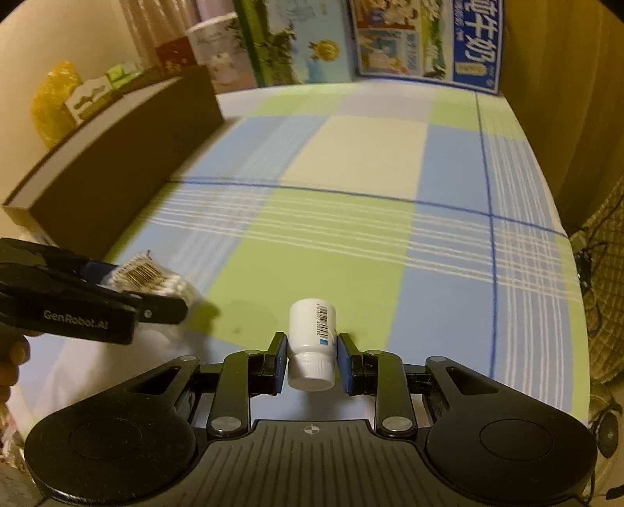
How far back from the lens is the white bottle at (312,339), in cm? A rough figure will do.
13 cm from the camera.
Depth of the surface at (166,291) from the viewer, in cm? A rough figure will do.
About 18 cm.
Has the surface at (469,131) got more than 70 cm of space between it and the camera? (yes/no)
No
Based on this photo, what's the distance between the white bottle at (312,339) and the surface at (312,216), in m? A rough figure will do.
Best guess: 0.16 m.
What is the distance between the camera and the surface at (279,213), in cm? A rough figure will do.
Looks like 28 cm.
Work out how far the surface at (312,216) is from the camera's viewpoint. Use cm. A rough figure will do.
About 26 cm.
